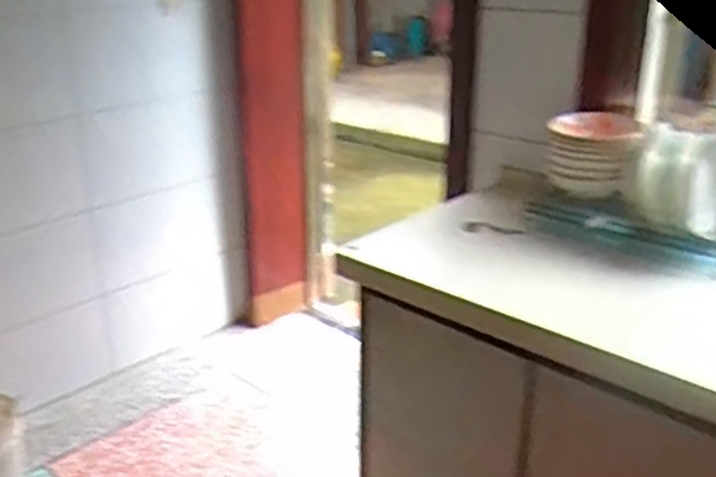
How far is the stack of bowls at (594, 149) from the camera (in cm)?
162.9
